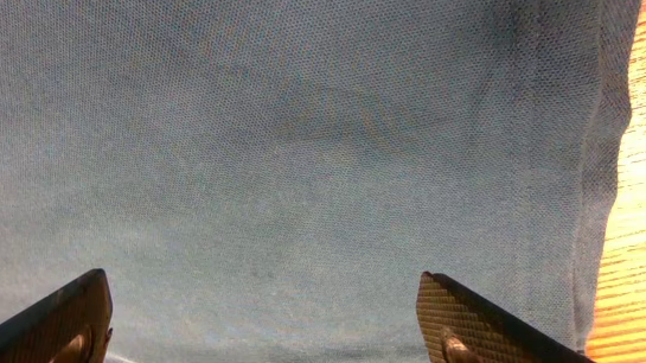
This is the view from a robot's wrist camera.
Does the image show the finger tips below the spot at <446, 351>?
No.
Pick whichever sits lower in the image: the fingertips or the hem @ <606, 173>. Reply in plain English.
In the image, the fingertips appear lower than the hem @ <606, 173>.
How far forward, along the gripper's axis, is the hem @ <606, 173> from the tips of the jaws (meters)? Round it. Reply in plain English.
In the gripper's forward direction, the gap from the tips to the hem @ <606, 173> measures 0.05 m.
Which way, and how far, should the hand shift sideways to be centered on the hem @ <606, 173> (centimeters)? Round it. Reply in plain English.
Seen from the wrist camera, the hem @ <606, 173> is offset from the fingertips by 12 cm to the right.
